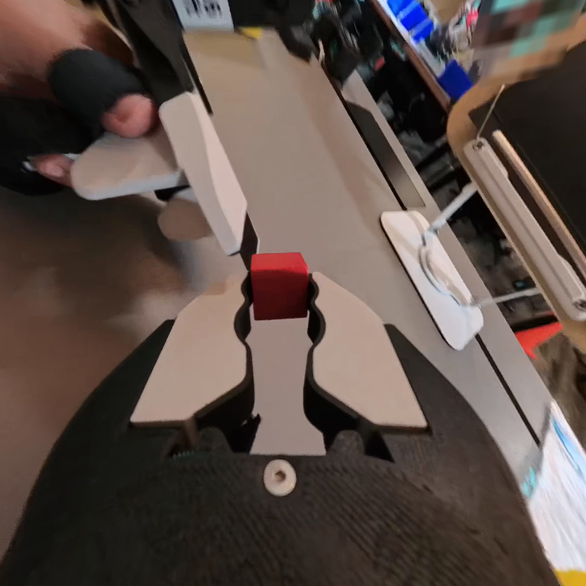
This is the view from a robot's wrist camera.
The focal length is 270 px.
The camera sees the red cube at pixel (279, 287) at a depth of 11.9 centimetres.
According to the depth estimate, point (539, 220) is 28.9 centimetres from the camera.
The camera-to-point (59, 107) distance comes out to 10.3 centimetres.
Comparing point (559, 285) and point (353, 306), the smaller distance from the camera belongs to point (353, 306).
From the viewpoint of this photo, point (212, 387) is 7.1 centimetres away.
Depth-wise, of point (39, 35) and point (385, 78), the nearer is point (39, 35).
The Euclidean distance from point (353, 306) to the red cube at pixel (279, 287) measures 3.3 centimetres.
